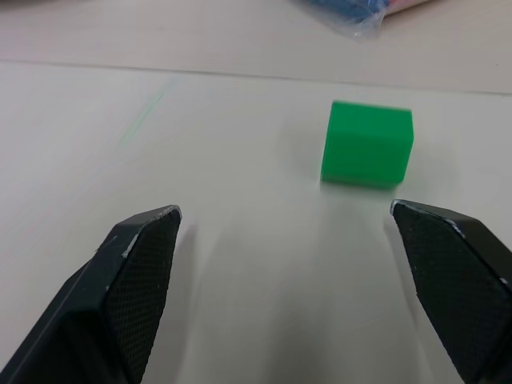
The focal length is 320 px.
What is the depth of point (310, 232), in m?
0.11
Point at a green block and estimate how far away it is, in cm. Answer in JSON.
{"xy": [369, 142], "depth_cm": 11.2}
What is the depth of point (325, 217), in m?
0.12
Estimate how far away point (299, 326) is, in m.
0.09
